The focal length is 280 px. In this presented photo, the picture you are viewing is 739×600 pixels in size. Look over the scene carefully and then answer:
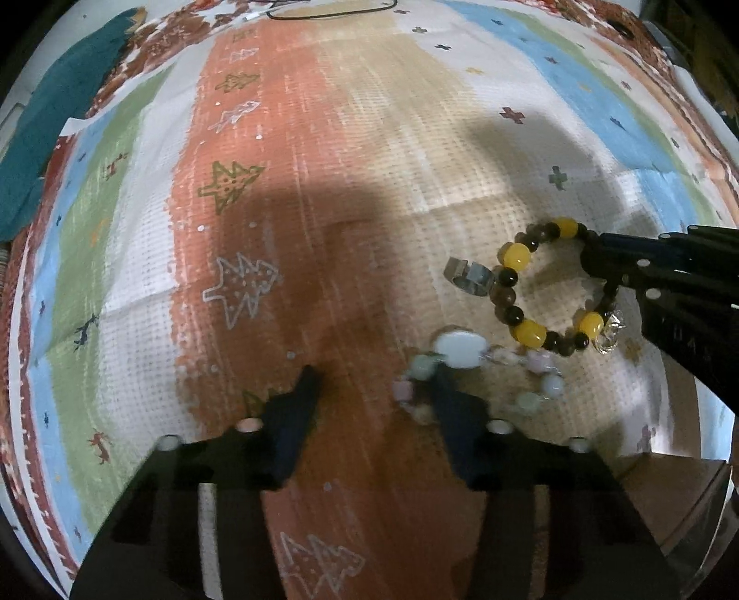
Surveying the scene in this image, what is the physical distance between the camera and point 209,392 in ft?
0.35

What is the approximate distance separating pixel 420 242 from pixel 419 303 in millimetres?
29

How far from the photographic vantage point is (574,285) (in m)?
0.12

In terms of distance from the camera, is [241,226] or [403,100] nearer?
[241,226]

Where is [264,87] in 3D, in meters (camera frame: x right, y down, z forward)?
(-0.086, -0.171, 0.162)

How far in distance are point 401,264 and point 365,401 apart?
0.06 meters

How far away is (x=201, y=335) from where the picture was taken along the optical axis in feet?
0.38

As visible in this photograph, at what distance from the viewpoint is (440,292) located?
4.71 inches

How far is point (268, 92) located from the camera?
160mm

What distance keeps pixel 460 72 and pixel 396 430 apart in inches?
9.72

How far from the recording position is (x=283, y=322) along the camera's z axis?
117 mm

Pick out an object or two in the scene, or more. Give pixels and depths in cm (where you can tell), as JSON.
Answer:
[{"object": "teal cloth", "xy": [46, 129]}, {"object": "small metal charm", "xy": [609, 333], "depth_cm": 11.1}, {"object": "pastel bead bracelet", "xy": [462, 350]}, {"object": "silver ring", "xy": [469, 276]}]

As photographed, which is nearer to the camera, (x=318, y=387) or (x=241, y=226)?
(x=318, y=387)

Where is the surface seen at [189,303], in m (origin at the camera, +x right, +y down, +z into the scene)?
(-0.091, 0.000, 0.118)

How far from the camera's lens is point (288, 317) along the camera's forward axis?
0.386ft

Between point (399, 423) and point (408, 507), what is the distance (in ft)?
0.12

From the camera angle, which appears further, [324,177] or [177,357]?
[324,177]

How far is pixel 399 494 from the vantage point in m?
0.10
